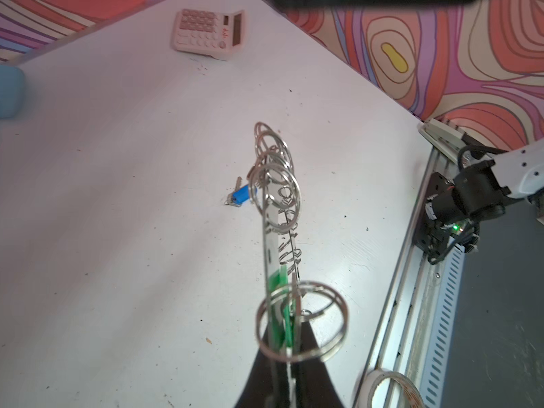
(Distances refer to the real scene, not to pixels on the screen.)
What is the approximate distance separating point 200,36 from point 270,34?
0.182 metres

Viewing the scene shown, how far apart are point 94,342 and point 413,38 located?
0.816 meters

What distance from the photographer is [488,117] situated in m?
0.556

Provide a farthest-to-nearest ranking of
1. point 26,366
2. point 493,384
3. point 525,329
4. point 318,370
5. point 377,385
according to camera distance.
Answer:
point 525,329, point 493,384, point 377,385, point 26,366, point 318,370

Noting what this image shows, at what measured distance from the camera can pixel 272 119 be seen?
472 mm

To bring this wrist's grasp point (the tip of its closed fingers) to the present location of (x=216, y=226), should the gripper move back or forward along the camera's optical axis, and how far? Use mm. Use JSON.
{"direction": "forward", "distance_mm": 273}

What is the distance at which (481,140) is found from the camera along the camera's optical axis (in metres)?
0.601

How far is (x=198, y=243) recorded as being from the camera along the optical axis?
0.352 m

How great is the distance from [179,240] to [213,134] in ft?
0.622

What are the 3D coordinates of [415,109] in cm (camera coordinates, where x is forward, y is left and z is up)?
(64.6, -43.0, 26.2)

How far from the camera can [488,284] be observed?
1.443ft

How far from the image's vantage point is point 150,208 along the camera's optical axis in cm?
35.6

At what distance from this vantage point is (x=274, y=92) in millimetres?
499

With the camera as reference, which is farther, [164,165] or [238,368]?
[164,165]

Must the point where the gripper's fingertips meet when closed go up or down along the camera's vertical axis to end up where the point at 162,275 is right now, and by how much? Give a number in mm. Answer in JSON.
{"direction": "down", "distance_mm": 43}

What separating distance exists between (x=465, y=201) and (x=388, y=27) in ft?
1.492

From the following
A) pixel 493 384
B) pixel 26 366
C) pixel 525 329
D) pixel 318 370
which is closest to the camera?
pixel 318 370

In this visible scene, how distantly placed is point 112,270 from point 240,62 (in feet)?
1.464

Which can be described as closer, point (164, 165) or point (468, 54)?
point (164, 165)

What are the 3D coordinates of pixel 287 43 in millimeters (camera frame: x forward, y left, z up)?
(571, -40, 382)

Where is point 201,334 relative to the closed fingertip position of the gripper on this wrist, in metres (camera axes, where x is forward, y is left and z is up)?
(0.217, 0.098, -0.112)

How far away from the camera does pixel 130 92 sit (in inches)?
16.56

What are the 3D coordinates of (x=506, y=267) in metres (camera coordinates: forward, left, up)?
(0.465, -0.515, -0.130)

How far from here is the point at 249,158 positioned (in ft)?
1.396

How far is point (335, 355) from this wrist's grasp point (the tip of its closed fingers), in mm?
305

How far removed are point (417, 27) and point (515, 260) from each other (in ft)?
1.820

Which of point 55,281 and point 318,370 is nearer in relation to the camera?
point 318,370
